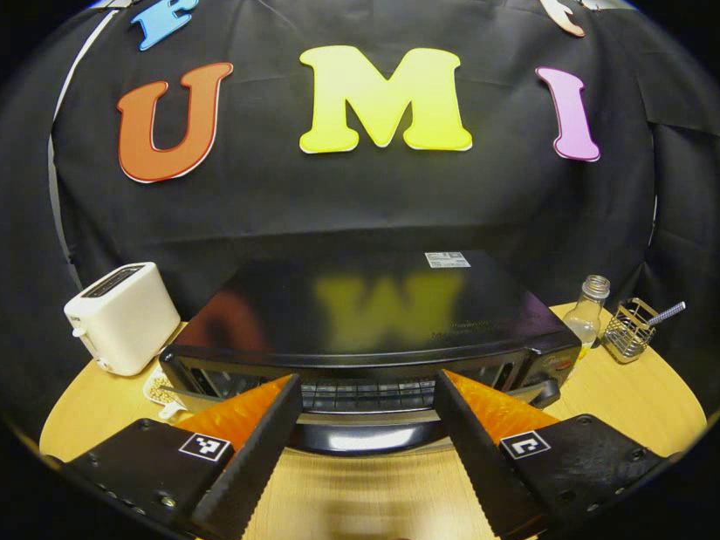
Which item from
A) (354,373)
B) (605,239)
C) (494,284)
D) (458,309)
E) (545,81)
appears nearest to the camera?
(354,373)

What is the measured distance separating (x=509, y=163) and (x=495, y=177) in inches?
1.93

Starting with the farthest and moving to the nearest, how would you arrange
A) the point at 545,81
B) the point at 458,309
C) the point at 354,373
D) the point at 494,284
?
the point at 545,81, the point at 494,284, the point at 458,309, the point at 354,373

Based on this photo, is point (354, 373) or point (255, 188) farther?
point (255, 188)

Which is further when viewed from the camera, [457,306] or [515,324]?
[457,306]

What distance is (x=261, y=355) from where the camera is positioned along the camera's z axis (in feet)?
0.553

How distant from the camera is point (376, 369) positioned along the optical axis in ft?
0.515

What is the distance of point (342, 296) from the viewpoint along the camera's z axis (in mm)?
243

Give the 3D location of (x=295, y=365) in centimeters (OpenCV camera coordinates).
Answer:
(-4.0, 6.6, 15.9)

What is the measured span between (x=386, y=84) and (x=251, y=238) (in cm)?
42.7

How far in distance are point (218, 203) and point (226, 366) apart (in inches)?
16.63

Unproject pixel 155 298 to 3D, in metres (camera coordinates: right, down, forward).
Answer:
(-0.372, 0.062, 0.406)

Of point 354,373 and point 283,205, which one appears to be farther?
point 283,205

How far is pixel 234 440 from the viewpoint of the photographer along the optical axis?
7.6 cm

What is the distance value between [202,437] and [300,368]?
93 millimetres

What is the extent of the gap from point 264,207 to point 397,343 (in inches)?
16.38

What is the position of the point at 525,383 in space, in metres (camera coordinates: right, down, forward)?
(0.123, 0.098, 0.167)

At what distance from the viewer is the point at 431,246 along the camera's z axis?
0.526m

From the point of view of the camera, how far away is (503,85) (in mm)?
400

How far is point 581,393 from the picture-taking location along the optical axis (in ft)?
0.838

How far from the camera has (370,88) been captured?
41.7 cm

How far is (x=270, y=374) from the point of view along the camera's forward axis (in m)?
0.160

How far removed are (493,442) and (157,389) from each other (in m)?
0.437
